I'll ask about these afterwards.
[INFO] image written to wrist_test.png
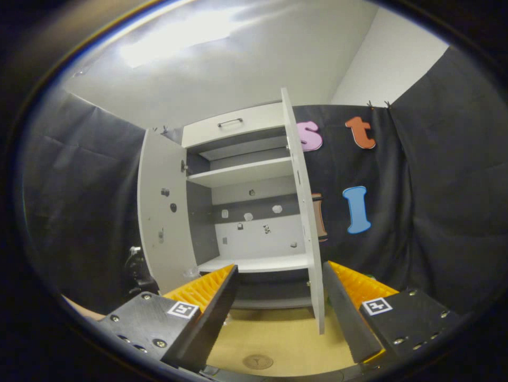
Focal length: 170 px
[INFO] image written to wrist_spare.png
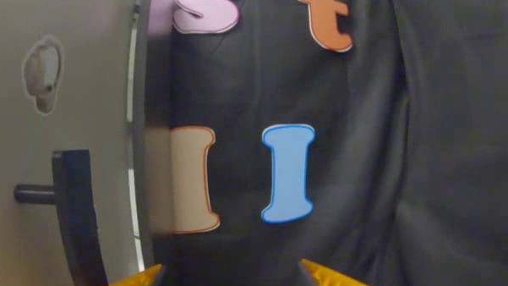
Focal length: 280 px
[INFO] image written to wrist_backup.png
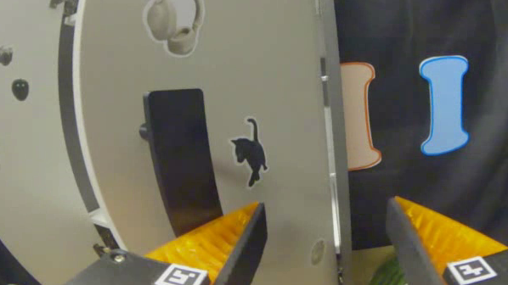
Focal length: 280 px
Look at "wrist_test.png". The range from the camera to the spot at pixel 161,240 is 18.9 in.
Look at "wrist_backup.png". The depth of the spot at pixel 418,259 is 3.4 in.
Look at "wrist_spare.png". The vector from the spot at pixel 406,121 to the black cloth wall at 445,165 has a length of 9.0 in.
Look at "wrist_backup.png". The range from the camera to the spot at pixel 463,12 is 19.5 in.
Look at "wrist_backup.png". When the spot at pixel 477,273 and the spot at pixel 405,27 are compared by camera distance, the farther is the spot at pixel 405,27.
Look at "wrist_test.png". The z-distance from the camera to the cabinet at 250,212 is 35.2 in.
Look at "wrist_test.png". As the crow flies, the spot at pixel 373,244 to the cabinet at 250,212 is 30.2 in.
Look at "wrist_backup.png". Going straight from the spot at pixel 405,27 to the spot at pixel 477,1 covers 10.9 in.
